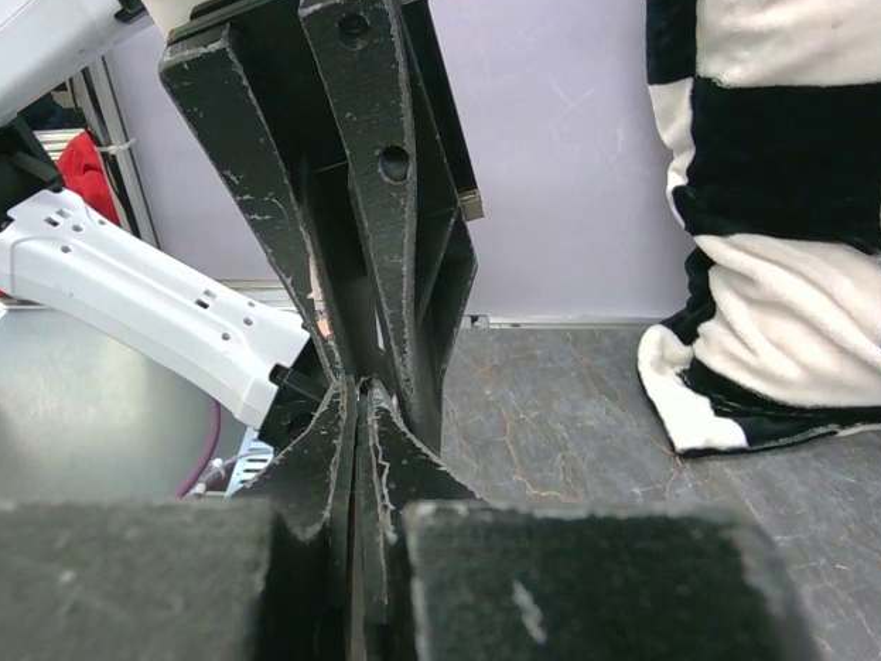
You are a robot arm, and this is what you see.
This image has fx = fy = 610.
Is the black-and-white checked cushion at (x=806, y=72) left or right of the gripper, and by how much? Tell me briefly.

0.28 meters right, approximately.

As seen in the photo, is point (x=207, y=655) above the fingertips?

No.

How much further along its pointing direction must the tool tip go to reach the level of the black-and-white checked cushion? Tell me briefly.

0.28 meters along the approach axis.

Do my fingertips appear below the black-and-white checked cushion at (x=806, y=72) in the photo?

Yes.

